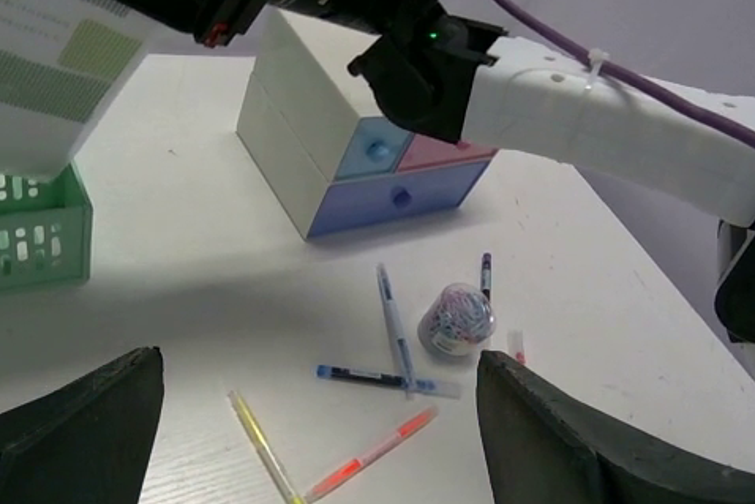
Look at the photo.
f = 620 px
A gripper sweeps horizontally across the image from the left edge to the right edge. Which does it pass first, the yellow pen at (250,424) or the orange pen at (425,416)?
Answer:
the yellow pen
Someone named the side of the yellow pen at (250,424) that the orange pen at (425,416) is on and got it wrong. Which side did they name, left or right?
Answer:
left
